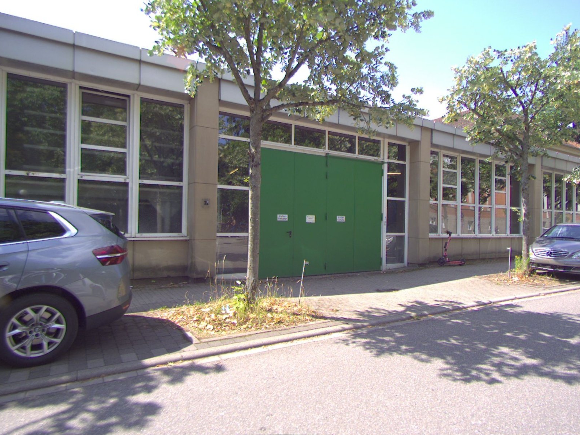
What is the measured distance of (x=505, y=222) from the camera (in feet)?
52.0

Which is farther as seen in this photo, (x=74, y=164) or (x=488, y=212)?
(x=488, y=212)

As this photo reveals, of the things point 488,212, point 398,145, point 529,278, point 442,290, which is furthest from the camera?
point 488,212

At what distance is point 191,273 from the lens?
797 centimetres

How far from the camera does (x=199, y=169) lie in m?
8.05

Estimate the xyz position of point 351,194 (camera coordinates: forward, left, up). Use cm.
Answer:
(1114, -190, 69)

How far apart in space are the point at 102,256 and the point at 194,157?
4375 millimetres

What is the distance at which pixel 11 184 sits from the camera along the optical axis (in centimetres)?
701

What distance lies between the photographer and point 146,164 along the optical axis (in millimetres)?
8147

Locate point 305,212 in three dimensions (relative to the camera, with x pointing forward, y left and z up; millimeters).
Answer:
(10248, -431, 125)

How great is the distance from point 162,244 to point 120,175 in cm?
169

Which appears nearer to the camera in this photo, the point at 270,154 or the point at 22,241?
the point at 22,241

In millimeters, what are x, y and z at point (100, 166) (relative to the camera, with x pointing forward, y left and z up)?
(7950, 4240, 1086)

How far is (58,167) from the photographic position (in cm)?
748

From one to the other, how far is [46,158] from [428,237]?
38.2 feet

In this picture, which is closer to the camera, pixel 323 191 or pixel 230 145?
pixel 323 191

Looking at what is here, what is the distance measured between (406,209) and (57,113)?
33.9 ft

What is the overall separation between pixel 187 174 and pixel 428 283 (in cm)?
638

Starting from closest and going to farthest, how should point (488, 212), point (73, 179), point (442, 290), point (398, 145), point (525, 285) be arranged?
point (73, 179)
point (442, 290)
point (525, 285)
point (398, 145)
point (488, 212)

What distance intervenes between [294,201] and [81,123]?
5422 mm

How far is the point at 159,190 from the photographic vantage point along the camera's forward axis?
28.2ft

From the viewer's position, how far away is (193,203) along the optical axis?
8.02 meters

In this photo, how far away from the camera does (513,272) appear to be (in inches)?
392
